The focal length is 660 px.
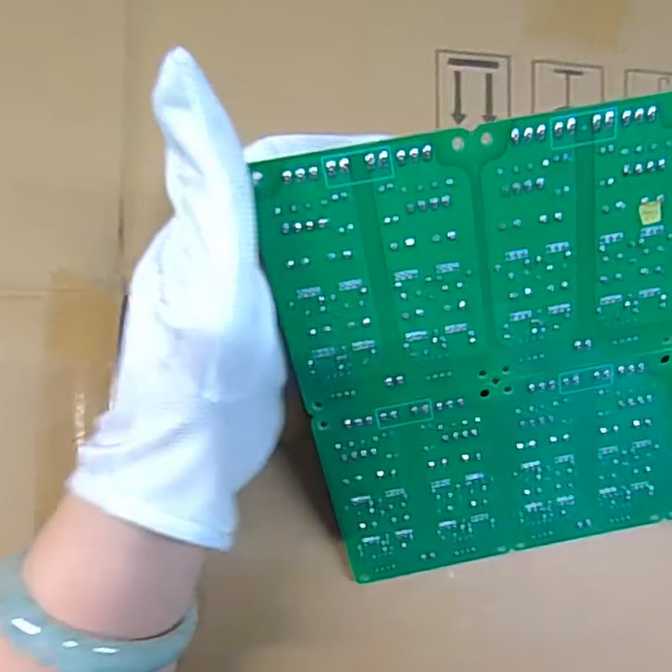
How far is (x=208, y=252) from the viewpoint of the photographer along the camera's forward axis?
20.1 cm

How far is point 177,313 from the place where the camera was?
20.2 centimetres

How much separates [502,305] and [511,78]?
14.9 centimetres

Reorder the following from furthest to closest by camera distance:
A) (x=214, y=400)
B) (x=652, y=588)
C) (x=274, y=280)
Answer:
(x=652, y=588)
(x=274, y=280)
(x=214, y=400)

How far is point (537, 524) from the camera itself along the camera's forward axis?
0.270 m

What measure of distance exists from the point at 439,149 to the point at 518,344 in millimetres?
73

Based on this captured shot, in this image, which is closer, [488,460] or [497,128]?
[497,128]

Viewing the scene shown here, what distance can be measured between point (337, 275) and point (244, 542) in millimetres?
134

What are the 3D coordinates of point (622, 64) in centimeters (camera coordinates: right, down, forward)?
(14.0, -13.1, 32.6)

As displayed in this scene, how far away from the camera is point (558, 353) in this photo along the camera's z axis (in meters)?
0.236

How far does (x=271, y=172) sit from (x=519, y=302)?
92 mm

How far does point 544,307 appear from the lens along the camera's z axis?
229 millimetres

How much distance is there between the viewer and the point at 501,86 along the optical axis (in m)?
0.324

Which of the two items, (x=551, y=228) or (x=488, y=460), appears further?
(x=488, y=460)

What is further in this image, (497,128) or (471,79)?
(471,79)

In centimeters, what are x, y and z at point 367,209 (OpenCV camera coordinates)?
(1.1, -3.9, 21.6)

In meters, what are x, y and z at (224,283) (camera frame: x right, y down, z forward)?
(-0.031, -0.014, 0.201)

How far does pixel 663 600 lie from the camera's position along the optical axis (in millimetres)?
293

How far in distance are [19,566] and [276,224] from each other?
0.142 m

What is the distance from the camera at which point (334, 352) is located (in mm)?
235

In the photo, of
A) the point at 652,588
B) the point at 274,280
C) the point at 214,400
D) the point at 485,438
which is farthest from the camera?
the point at 652,588

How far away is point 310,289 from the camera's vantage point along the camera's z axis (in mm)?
227

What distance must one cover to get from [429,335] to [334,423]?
0.049 meters
